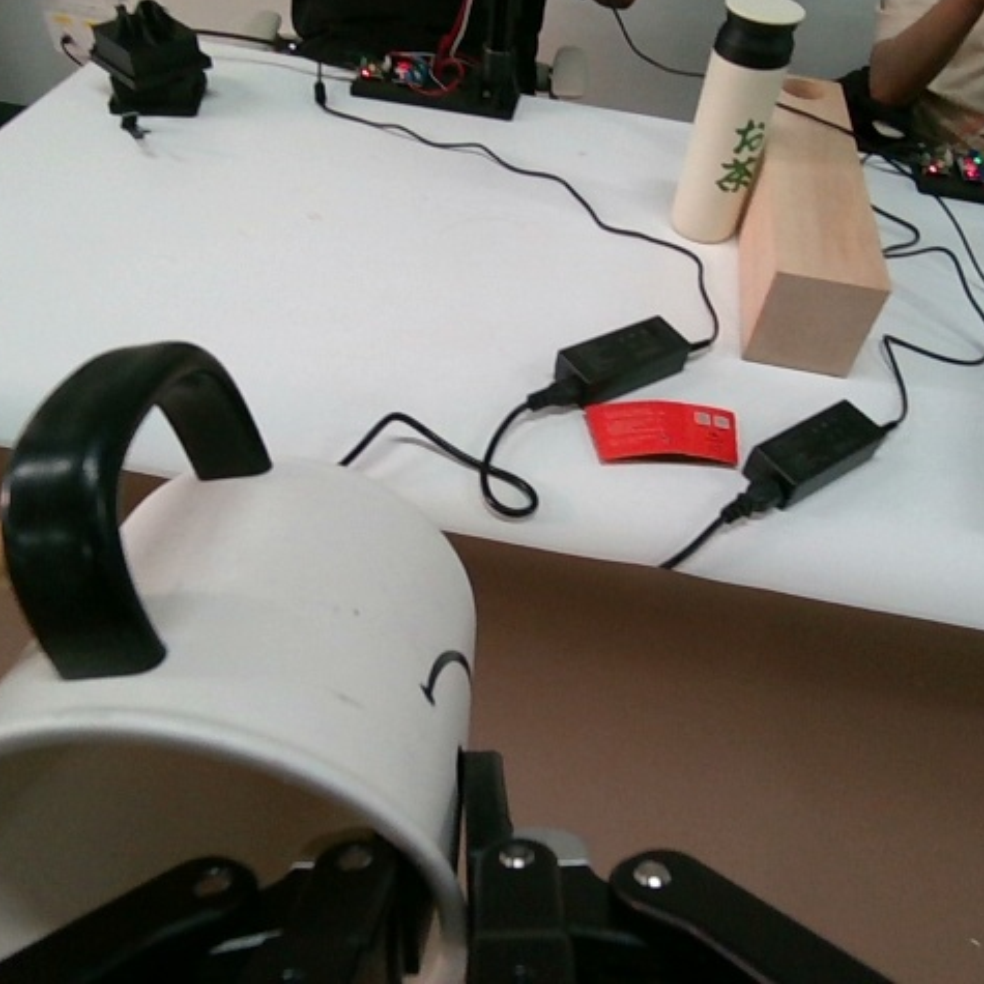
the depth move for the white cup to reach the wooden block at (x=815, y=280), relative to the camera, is farther
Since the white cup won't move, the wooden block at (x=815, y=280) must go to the left in the image to meet it.
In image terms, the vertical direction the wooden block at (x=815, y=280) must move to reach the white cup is down.
